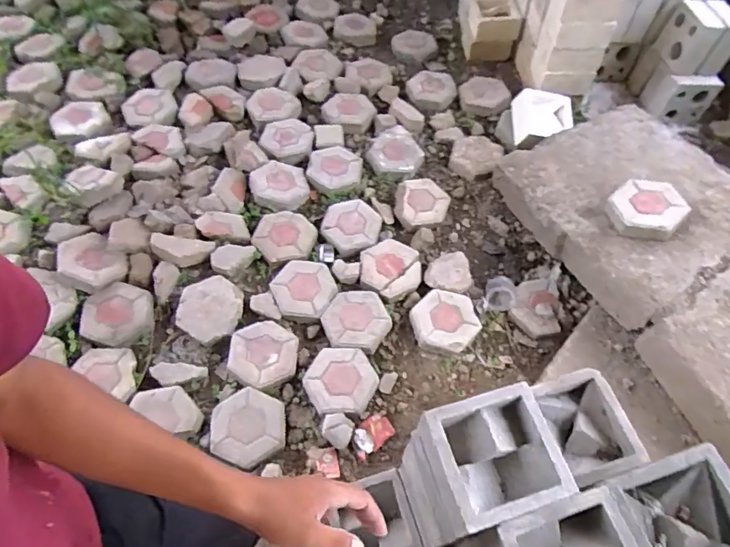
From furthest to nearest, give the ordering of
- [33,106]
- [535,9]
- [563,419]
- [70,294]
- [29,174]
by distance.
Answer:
[535,9]
[33,106]
[29,174]
[70,294]
[563,419]

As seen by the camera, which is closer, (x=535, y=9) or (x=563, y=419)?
(x=563, y=419)

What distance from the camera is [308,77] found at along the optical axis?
2.038 metres

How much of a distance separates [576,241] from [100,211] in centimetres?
155.1

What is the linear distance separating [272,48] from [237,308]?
1.196 metres

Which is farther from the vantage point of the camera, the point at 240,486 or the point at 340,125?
the point at 340,125

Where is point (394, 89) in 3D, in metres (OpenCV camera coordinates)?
(0.128, -0.787, 2.139)

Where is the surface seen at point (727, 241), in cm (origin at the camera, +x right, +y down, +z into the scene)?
(105.4, -9.4, 144.1)

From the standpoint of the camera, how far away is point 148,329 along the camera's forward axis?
1.550 meters

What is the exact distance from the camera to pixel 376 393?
1493 mm

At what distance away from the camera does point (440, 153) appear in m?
1.958

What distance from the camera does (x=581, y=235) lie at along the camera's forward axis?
1547 mm

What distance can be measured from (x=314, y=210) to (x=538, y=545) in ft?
4.267

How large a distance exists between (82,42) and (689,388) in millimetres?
2490

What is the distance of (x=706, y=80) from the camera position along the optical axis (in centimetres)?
203.8

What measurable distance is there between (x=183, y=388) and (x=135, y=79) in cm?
128.2

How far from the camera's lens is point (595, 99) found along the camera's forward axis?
2.314m

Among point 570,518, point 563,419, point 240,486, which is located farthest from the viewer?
point 563,419

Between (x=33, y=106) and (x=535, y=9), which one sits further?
(x=535, y=9)

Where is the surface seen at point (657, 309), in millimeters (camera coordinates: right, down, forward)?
(792, 97, 1344)

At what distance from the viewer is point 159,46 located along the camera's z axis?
2127 mm

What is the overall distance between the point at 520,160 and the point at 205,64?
1343 millimetres

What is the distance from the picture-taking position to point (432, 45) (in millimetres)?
2306
